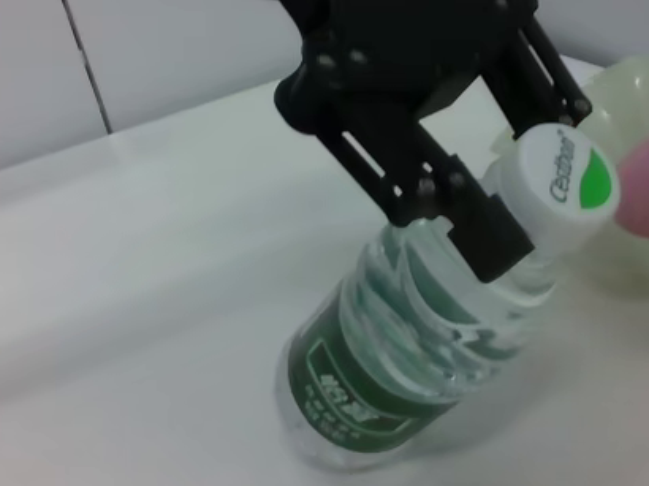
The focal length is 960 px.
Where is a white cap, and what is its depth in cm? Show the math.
Pixel: (554, 179)
Opposite edges: (516, 142), (597, 231)
Size in the image = √((597 − 516)² + (231 − 142)²) = 120 px
True size ≈ 3.5 cm
Depth = focal length × true size / size in the image = 960 × 3.5 / 120 = 28.0 cm
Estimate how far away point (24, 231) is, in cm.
66.8
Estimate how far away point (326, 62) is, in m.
0.269
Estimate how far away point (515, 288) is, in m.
0.295
